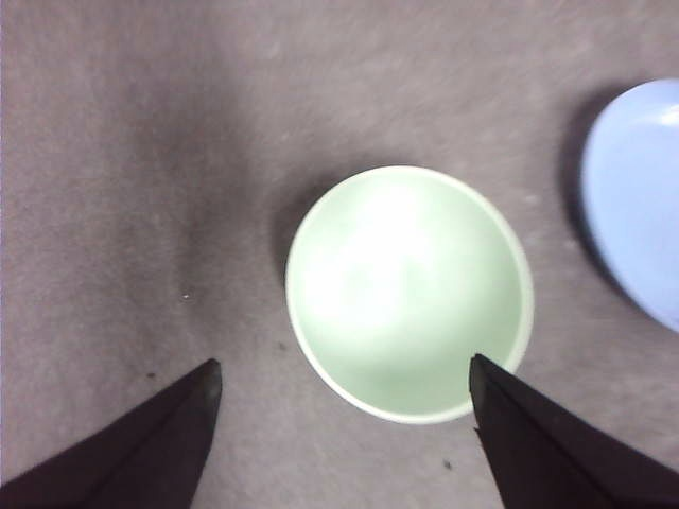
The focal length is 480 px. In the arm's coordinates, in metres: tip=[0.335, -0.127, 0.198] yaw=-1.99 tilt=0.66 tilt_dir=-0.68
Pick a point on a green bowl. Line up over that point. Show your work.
Green bowl: pixel (408, 275)
Going straight down, the gripper lands at: (292, 383)
Gap right in the picture ≈ 0.071 m
Gap up in the picture ≈ 0.067 m
Picture right, in the arm's axes = (cos(yaw), sin(yaw)) = (cos(-1.99), sin(-1.99)) = (-0.407, -0.913)
Picture up, in the arm's axes = (-sin(yaw), cos(yaw)) = (0.913, -0.407)
Move = gap right × picture right + gap up × picture up = 0.071 × (-0.407, -0.913) + 0.067 × (0.913, -0.407) = (0.032, -0.092) m
New position = tip + move = (0.335, -0.127) + (0.032, -0.092) = (0.367, -0.219) m
Distance to move = √(0.032² + (-0.092)²) = 0.097 m
Lined up before moving (within 0.02 m)? 0.097 ≥ 0.02, so no
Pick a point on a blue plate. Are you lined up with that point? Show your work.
Blue plate: pixel (630, 161)
Going straight down, the gripper lands at: (292, 383)
Gap right in the picture ≈ 0.253 m
Gap up in the picture ≈ 0.165 m
Picture right, in the arm's axes = (cos(yaw), sin(yaw)) = (cos(-1.99), sin(-1.99)) = (-0.407, -0.913)
Picture up, in the arm's axes = (-sin(yaw), cos(yaw)) = (0.913, -0.407)
Move = gap right × picture right + gap up × picture up = 0.253 × (-0.407, -0.913) + 0.165 × (0.913, -0.407) = (0.048, -0.298) m
New position = tip + move = (0.335, -0.127) + (0.048, -0.298) = (0.383, -0.425) m
Distance to move = √(0.048² + (-0.298)²) = 0.302 m
Lined up (within 0.02 m)? 0.302 ≥ 0.02, so no
